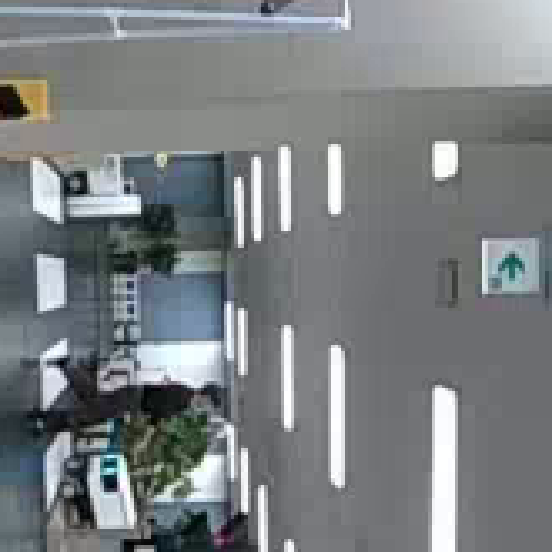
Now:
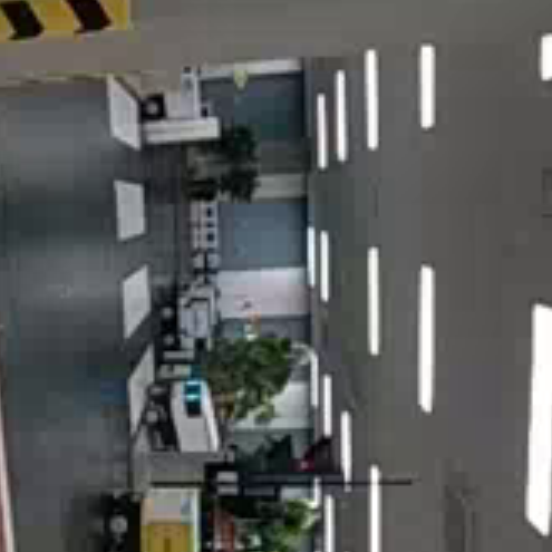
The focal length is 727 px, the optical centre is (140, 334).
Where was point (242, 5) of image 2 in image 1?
[156, 103]
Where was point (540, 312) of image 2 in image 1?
[439, 394]
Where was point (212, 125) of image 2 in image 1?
[134, 202]
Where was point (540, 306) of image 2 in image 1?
[439, 387]
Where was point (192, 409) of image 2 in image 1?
[109, 484]
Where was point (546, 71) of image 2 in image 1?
[438, 172]
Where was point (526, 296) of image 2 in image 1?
[427, 377]
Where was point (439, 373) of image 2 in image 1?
[349, 450]
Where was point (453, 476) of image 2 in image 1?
out of view
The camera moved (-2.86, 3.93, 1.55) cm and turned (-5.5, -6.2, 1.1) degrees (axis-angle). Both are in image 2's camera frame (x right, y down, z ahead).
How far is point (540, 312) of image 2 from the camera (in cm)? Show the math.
Match in image 1: (439, 394)
Lens distortion: small
Without the rotation = (439, 394) rotated by (5.5, 6.2, -1.1) degrees = (535, 319)
Parallax in y = 319 − 312 = 7 px, too small to triangulate
Depth by eye ≈ 386.8 cm
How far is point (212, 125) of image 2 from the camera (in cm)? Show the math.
Match in image 1: (134, 202)
Lens distortion: small
Without the rotation = (134, 202) rotated by (5.5, 6.2, -1.1) degrees = (210, 127)
Parallax in x = 210 − 212 = -2 px, too small to triangulate
Depth by eye ≈ 906.2 cm
